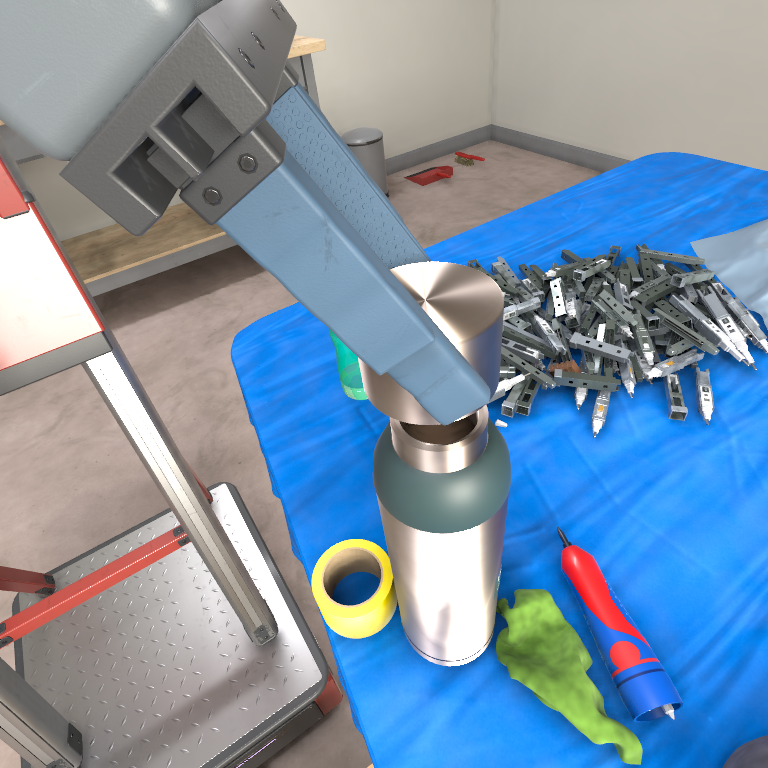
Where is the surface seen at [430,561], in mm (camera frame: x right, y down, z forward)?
(28, 108, 302)

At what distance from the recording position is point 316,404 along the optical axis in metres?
0.682

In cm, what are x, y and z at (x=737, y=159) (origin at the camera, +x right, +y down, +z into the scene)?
(169.1, -107.4, 236.2)

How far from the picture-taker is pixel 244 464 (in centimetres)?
158.7

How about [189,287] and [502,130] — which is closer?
[189,287]

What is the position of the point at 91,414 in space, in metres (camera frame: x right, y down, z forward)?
(-1.094, 0.114, 1.845)

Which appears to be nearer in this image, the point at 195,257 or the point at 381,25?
the point at 195,257

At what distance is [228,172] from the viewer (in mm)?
124

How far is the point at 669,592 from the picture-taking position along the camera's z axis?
45.0 cm

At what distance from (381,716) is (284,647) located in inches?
25.84

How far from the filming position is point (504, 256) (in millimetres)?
922

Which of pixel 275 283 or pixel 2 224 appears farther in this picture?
pixel 275 283

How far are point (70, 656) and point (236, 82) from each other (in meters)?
1.258

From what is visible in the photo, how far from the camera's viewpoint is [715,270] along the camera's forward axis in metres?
0.812

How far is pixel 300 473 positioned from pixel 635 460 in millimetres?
388

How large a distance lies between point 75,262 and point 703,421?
2.522 metres

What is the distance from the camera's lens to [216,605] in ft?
3.463

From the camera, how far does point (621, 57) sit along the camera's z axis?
102.56 inches

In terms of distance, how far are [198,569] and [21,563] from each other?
0.678 metres

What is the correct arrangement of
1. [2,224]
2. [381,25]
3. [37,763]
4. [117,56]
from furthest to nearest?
1. [381,25]
2. [37,763]
3. [2,224]
4. [117,56]

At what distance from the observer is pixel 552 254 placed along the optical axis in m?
0.909

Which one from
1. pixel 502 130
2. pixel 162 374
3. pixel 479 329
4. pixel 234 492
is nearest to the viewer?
pixel 479 329

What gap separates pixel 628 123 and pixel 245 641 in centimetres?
308.1
